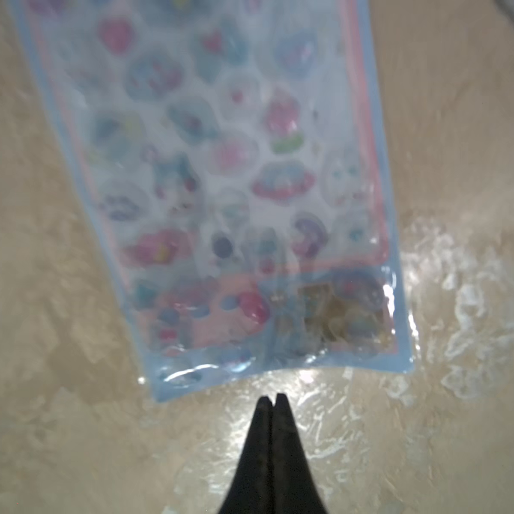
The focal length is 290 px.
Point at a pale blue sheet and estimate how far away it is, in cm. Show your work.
Pixel: (220, 178)
Edges: (81, 201), (387, 163)
Span in pixels = sqrt((387 - 81)^2 + (201 - 163)^2) = 308 px
Real span ≈ 10.2 cm
Depth = focal length * real span / span in pixels = 290 * 10.2 / 308 = 9.6 cm
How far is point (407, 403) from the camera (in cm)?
10.9
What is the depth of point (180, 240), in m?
0.10
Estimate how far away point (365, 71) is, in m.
0.08
